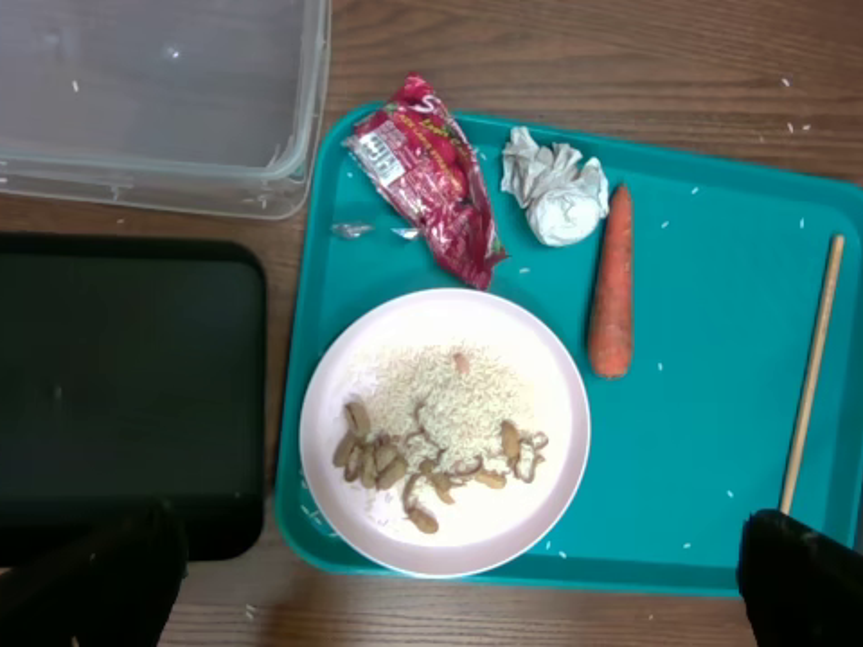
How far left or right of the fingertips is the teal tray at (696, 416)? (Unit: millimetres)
167 mm to the right
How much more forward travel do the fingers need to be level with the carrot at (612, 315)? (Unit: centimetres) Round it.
28 cm
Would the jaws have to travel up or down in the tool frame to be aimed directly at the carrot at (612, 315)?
Down
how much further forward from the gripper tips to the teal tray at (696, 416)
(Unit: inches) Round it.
11 in
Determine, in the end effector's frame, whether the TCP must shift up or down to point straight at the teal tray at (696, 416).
Down
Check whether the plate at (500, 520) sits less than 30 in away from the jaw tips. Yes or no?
Yes
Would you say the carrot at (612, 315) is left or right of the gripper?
Right
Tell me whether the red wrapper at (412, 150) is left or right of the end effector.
Left
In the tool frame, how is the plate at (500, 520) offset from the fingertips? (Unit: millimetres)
25 mm to the right, then 217 mm down, then 223 mm forward
